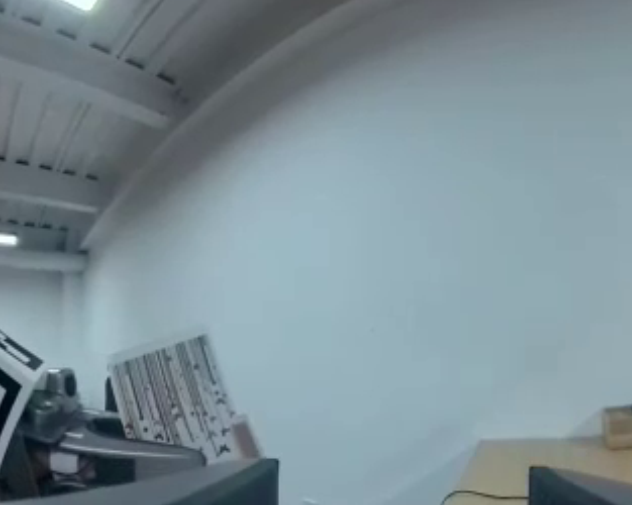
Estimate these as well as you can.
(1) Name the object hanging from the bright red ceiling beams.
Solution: The ceiling beams are white or grey, not red.
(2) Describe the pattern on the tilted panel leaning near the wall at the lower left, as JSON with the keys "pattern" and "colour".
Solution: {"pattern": "stripes with small scattered shapes", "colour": "dark on a pale background"}
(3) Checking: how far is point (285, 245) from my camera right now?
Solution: The depth is 1.34m.
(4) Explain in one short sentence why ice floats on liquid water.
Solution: Water expands as it freezes, so ice is less dense than liquid water.
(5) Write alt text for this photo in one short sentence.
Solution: A tilted wide-angle view of a large blank wall in an indoor space, with equipment at the lower left and a wooden surface at the lower right.
